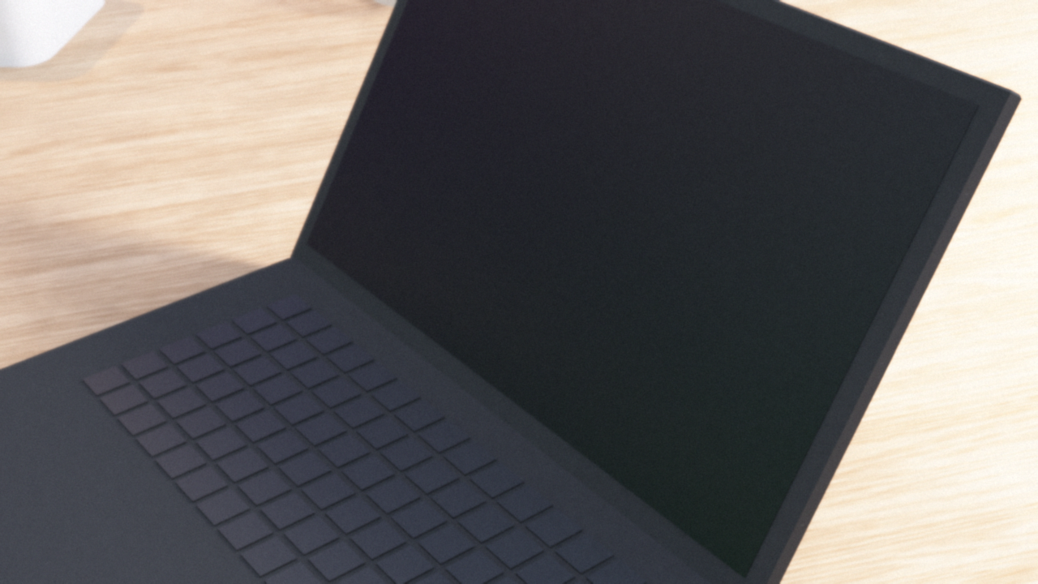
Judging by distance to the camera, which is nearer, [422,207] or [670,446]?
[670,446]

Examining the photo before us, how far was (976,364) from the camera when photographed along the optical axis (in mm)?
705

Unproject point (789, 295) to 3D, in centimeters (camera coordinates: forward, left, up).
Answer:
(57.1, -10.0, -0.1)

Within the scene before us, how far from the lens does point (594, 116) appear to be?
65.7 centimetres

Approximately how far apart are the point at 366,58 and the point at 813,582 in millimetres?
556

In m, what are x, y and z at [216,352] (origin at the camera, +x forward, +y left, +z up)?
(0.717, 0.140, -0.028)

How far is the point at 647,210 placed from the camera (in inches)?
24.70

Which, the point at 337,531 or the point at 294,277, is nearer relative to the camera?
the point at 337,531

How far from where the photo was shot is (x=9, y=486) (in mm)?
642

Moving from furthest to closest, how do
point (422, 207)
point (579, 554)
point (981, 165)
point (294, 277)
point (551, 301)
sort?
point (294, 277) → point (422, 207) → point (551, 301) → point (579, 554) → point (981, 165)

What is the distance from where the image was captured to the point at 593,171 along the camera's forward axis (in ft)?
2.14

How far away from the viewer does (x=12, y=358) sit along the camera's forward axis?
74.4 cm

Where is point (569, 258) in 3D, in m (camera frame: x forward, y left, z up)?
(0.653, -0.021, 0.014)

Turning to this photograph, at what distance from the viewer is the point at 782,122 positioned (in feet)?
1.93

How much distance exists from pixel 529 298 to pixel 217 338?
6.27 inches

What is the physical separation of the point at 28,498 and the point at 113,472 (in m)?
0.04

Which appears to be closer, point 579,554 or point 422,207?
point 579,554

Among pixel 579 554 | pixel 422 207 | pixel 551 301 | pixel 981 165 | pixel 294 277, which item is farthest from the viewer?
pixel 294 277

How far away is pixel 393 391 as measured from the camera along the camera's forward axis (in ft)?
2.25

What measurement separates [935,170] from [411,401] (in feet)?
0.83

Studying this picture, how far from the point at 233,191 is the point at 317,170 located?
0.165 feet

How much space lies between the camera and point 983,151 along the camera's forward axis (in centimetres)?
52.7

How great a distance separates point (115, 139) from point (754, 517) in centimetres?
53.2
